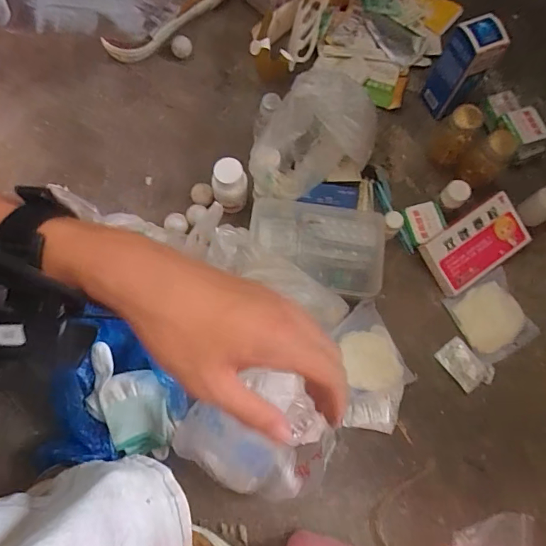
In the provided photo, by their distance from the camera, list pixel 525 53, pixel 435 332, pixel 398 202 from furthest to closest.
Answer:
pixel 525 53, pixel 398 202, pixel 435 332

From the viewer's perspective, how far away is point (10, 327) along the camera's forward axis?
25.6 centimetres

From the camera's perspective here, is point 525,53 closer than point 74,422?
No

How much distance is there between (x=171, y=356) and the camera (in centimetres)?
22.8

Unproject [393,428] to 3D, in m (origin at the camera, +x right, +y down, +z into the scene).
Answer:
(0.148, 0.190, 0.515)

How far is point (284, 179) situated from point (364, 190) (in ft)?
0.395

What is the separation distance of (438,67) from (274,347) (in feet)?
1.831

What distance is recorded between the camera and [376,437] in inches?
20.59

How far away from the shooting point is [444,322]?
0.561 metres

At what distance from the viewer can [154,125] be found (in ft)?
2.100

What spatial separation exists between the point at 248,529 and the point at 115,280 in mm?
392

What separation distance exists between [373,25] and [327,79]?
261 mm

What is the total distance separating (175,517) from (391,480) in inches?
10.56

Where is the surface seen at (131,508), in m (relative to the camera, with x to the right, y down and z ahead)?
(-0.115, 0.192, 0.343)

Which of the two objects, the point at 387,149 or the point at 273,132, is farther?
the point at 387,149

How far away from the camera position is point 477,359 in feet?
1.786

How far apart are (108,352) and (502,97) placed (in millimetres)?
649

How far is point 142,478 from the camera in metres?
0.367

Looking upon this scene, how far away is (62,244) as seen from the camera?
0.236 meters

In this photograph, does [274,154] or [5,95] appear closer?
[274,154]

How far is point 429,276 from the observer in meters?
0.586

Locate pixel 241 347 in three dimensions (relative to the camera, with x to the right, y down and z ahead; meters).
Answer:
(-0.018, 0.042, 0.237)

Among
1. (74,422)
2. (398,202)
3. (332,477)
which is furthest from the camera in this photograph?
(398,202)
